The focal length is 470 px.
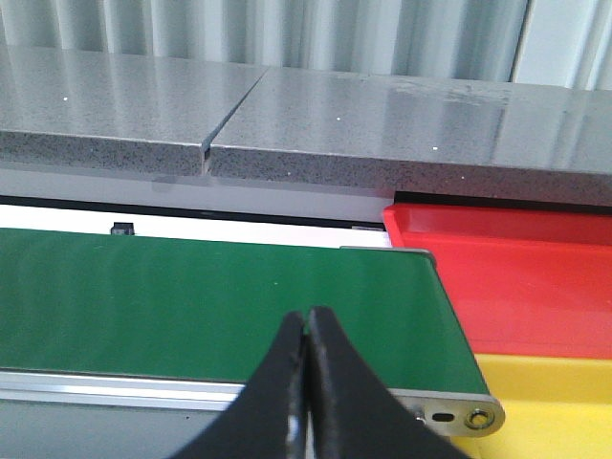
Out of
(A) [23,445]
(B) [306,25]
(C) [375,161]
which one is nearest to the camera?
(A) [23,445]

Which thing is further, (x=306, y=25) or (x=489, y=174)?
(x=306, y=25)

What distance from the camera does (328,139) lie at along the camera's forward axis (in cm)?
57.4

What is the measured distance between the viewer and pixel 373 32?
3.404 ft

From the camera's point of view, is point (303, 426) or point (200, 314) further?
point (200, 314)

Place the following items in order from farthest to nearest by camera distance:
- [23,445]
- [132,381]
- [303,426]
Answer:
1. [23,445]
2. [132,381]
3. [303,426]

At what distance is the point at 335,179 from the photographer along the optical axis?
1.754 feet

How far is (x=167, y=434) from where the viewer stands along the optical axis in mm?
262

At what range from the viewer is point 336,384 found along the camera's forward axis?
0.080 m

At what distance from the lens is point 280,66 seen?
1.049 meters

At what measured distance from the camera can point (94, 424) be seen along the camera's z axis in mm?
260

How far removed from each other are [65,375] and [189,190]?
1.093ft

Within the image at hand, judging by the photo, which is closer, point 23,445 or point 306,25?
point 23,445

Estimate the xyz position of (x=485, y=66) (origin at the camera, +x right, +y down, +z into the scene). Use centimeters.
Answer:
(40.4, -33.7, 105.1)

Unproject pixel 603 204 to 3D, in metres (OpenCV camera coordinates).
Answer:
(0.337, -0.016, 0.533)

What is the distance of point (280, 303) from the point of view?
313 mm

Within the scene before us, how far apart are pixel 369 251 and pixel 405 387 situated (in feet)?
0.465

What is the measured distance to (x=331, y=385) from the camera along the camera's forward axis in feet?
0.262

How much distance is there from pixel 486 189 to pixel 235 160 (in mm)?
284

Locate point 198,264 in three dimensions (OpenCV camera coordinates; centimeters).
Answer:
(-7.7, 3.4, 34.9)

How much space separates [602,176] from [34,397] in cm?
56.1

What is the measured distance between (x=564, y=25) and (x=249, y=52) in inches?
26.18

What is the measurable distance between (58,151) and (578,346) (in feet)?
1.817
